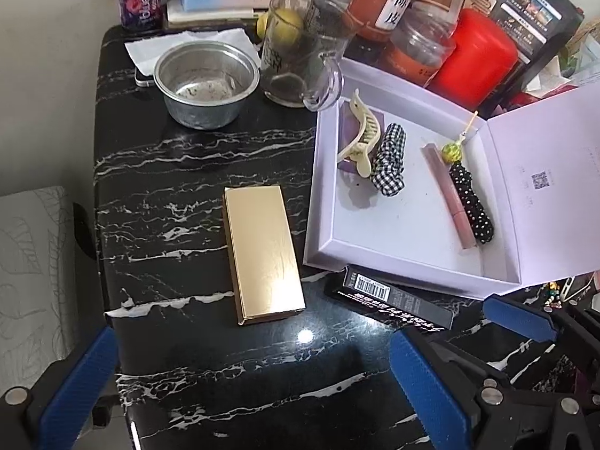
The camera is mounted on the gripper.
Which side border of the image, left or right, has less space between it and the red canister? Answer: right
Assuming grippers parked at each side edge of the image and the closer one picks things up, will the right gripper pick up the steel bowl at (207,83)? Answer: no
